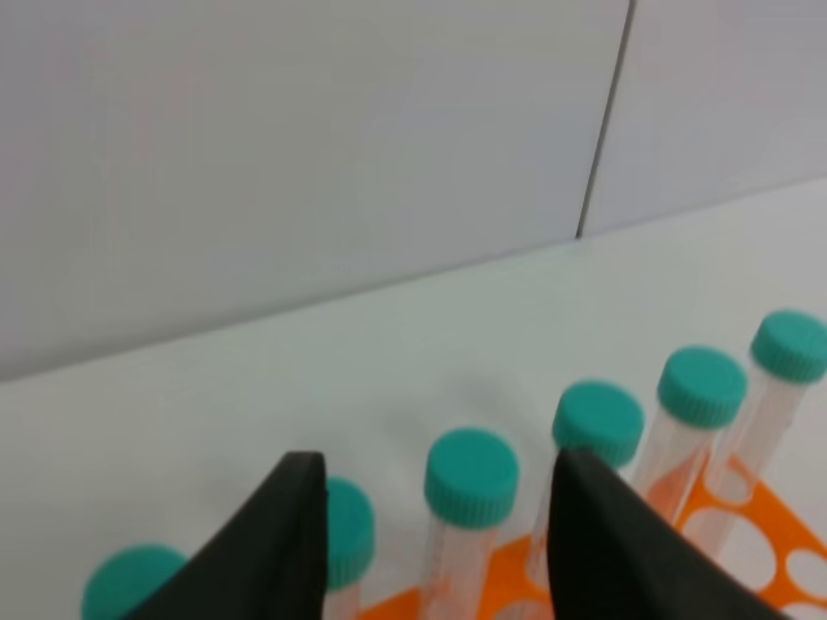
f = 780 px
* **the test tube near (472,477) sideways correction (centimeters; count left as positive):** -0.8
* **fingertip plane to the test tube near (472,477) (centimeters):** 4.4
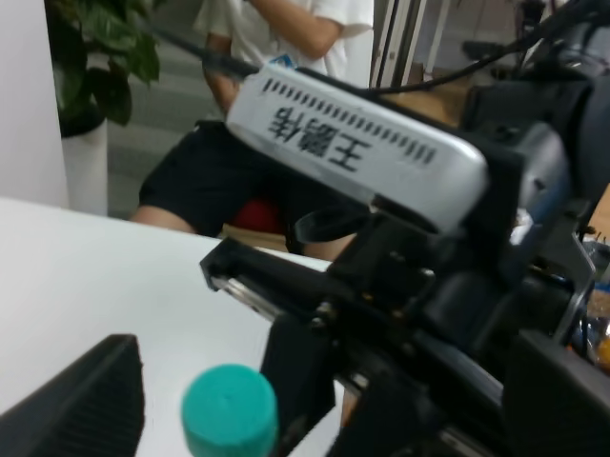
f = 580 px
* **the teal cap sideways correction (centimeters; use signs: + is left):** 2.2
